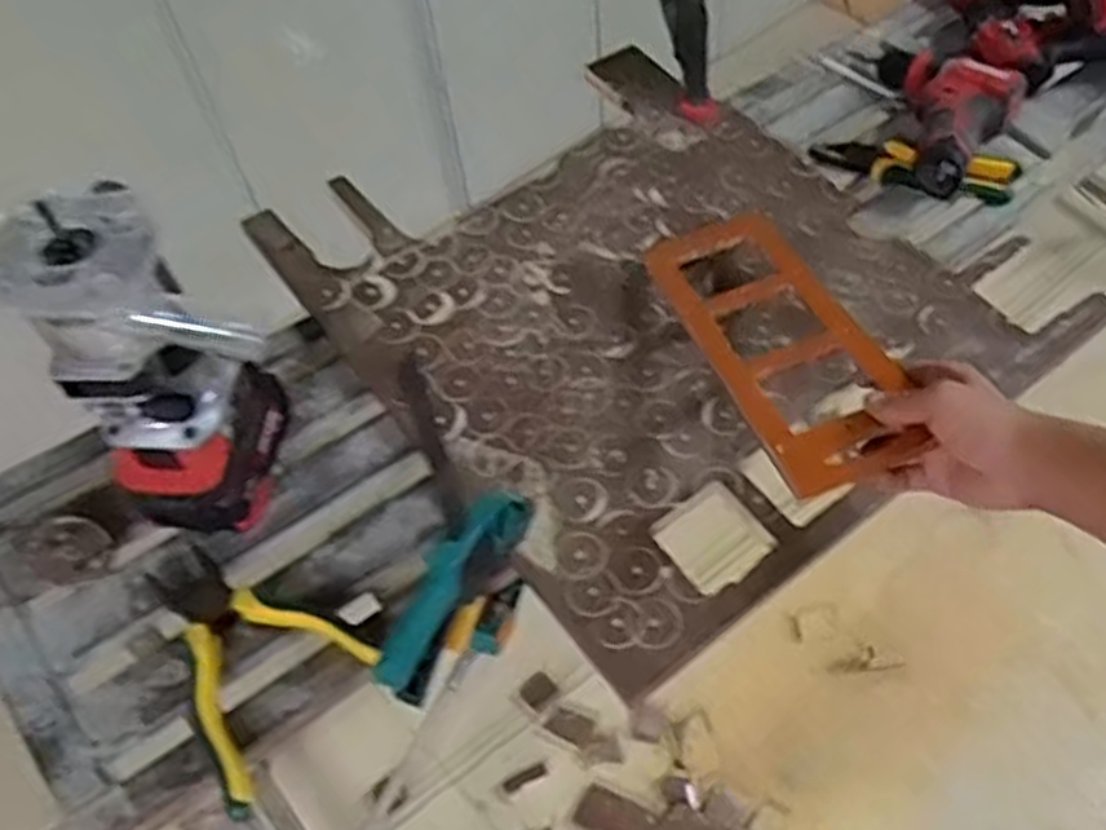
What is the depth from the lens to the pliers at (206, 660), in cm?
63.0
